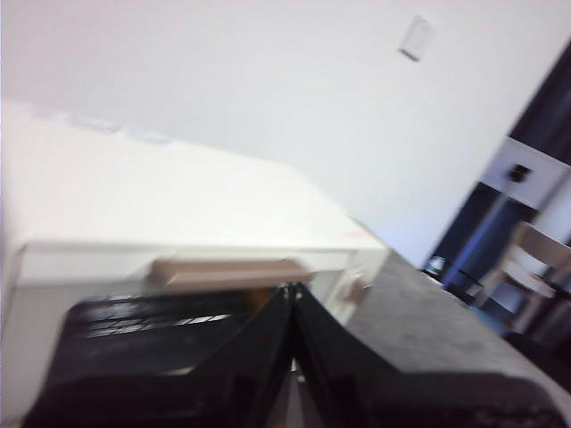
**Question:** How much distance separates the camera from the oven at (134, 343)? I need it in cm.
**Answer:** 41.6

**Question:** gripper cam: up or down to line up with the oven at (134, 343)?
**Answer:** down

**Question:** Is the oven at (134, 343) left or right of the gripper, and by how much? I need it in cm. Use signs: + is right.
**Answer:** -16.2

